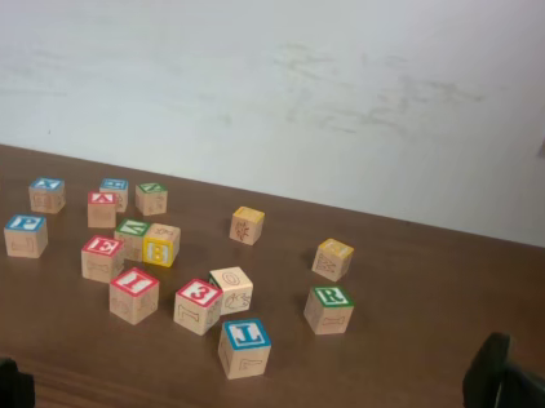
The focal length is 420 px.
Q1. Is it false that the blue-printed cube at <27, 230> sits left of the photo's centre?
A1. no

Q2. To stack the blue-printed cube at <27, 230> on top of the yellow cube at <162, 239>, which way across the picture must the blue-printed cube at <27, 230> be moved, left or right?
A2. right

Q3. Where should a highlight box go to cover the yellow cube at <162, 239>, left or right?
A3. left

